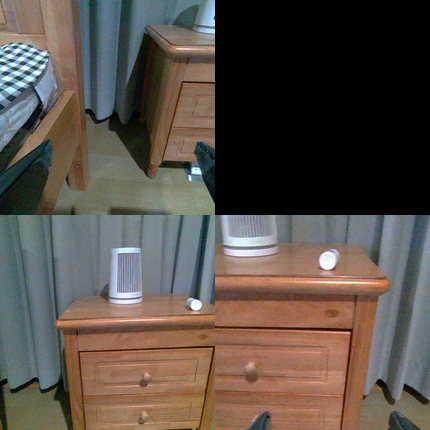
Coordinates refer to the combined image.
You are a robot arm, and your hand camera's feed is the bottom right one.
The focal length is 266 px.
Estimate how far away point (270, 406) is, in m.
0.594
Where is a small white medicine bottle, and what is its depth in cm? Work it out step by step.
Position in the image: (329, 259)
Opposite edges: (329, 249), (329, 269)
Apparent size = 269 - 249 = 20 px
True size ≈ 3.4 cm
Distance from the camera = focal length · true size / apparent size = 266 · 3.4 / 20 = 45.2 cm
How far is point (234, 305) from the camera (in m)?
0.468
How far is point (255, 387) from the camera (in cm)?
56.4
